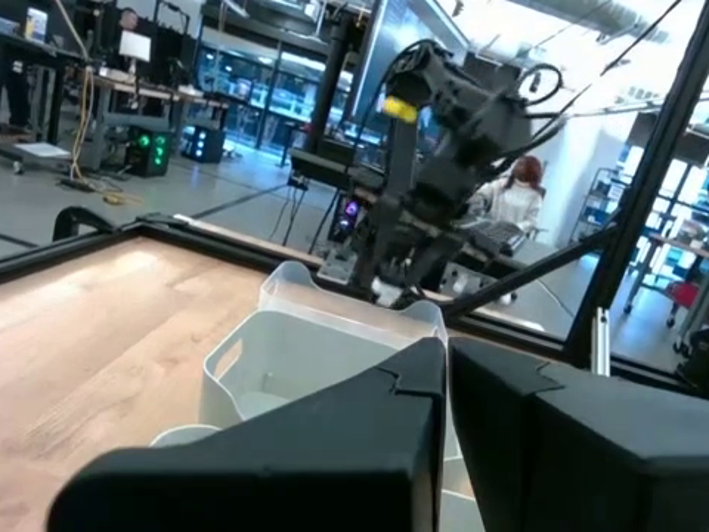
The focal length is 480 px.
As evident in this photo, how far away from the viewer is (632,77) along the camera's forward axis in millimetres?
3732

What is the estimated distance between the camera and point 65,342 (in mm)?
455

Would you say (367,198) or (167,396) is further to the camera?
(367,198)

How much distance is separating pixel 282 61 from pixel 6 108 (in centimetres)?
218.8

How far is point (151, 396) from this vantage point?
16.24 inches

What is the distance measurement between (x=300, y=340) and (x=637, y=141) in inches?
163.54

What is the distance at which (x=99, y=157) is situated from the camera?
3.90 metres

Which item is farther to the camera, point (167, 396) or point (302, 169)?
point (302, 169)

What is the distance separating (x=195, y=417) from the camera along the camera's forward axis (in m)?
0.40

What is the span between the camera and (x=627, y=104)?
12.317ft

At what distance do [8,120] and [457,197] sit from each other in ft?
14.59

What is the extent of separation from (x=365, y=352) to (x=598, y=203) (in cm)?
395.6

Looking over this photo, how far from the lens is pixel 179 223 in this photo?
2.678 ft

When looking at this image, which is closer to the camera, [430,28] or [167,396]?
[167,396]

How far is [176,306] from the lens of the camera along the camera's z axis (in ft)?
1.91

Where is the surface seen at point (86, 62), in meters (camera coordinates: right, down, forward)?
(-1.975, -1.504, 3.718)

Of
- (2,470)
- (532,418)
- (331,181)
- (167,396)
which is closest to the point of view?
(532,418)

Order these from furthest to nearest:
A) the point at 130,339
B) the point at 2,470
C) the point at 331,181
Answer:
the point at 331,181
the point at 130,339
the point at 2,470

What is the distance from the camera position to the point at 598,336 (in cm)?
71.7

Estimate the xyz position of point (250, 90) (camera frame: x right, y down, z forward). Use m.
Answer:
(-0.964, -1.638, 4.588)

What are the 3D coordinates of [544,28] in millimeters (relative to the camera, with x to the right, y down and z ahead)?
(1665, -2080, 4061)

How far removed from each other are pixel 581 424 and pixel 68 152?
14.402 feet

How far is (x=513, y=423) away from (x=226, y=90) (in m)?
4.98
